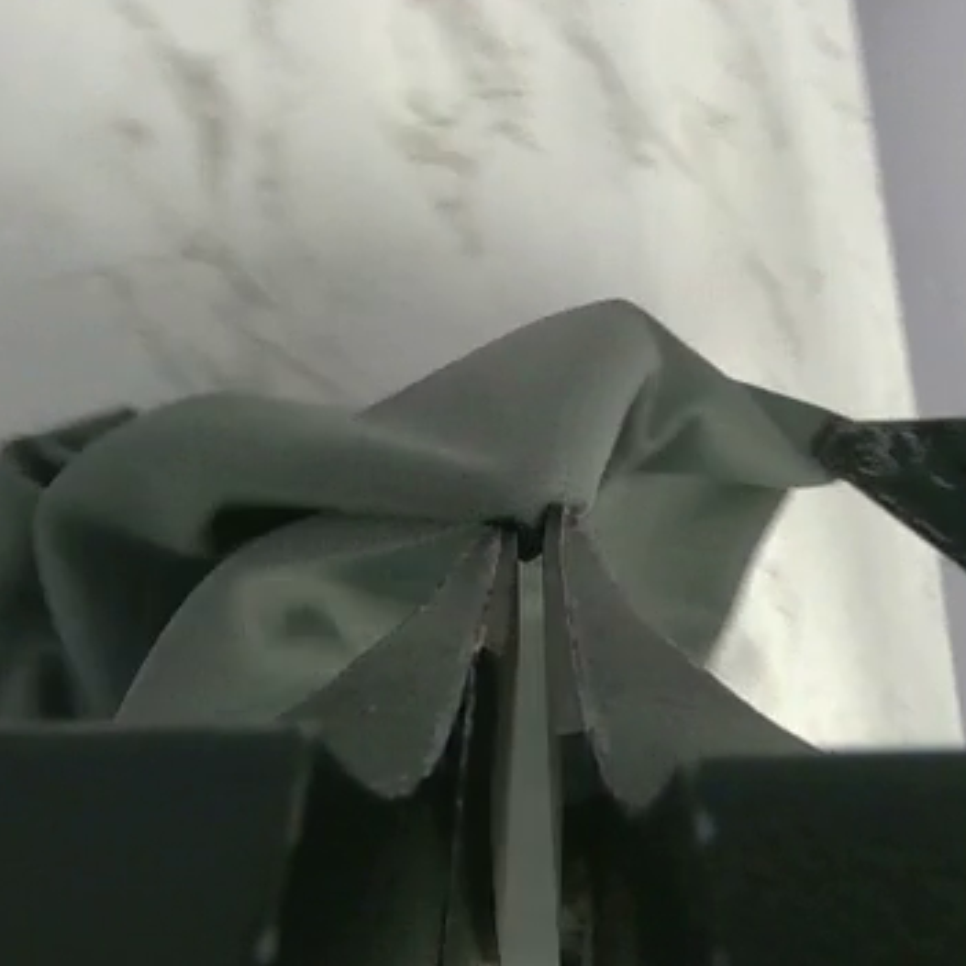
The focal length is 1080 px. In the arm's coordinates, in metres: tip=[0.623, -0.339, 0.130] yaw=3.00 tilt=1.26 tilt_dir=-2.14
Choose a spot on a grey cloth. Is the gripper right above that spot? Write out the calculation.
Grey cloth: at (177, 562)
Going straight down, the gripper lands at: (331, 551)
Offset right in the image ≈ 0.003 m
Offset up in the image ≈ -0.002 m
Image right, in the arm's axes = (cos(yaw), sin(yaw)) = (cos(3.00), sin(3.00)) = (-0.990, 0.141)
Image up, in the arm's axes = (-sin(yaw), cos(yaw)) = (-0.141, -0.990)
Move = offset right * image right + offset up * image up = 0.003 * (-0.990, 0.141) + (-0.002) * (-0.141, -0.990) = (-0.003, 0.002) m
Target = tip + move = (0.623, -0.339) + (-0.003, 0.002) = (0.620, -0.337) m
Length of the move = sqrt((-0.003)^2 + 0.002^2) = 0.004 m
Lined up (within 0.02 m)? 0.004 < 0.02, so yes
